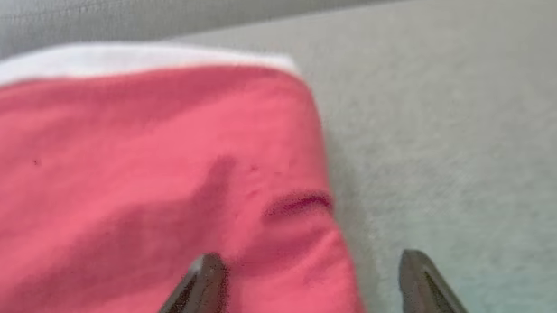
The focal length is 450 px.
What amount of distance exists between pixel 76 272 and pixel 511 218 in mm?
116

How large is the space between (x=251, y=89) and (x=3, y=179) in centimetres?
7.2

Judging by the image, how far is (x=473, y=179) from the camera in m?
0.137

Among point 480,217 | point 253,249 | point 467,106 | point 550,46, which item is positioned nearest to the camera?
point 253,249

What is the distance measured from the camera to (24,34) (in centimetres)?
44.7

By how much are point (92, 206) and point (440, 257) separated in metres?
0.091

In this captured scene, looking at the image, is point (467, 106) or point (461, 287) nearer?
point (461, 287)

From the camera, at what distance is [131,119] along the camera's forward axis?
0.133 metres

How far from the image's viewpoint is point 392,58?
20.0cm

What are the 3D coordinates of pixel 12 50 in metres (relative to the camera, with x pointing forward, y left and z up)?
(0.453, 0.252, 0.099)

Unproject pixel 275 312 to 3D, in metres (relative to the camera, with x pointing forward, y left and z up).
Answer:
(0.093, 0.001, -0.034)

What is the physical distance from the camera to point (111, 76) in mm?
138

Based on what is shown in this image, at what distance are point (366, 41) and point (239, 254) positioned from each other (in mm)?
144

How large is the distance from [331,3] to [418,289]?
1.206 feet

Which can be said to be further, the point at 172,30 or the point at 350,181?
the point at 172,30

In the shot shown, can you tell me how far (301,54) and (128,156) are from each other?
11.2 centimetres

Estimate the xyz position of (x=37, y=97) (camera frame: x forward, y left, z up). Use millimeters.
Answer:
(137, 70, 17)

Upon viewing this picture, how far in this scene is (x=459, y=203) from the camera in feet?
0.428

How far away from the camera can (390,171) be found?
0.472 feet

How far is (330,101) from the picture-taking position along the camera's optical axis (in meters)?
0.180

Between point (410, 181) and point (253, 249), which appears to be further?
point (410, 181)

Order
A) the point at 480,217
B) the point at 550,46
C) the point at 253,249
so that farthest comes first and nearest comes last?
the point at 550,46 > the point at 480,217 > the point at 253,249

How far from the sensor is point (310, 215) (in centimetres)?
10.7
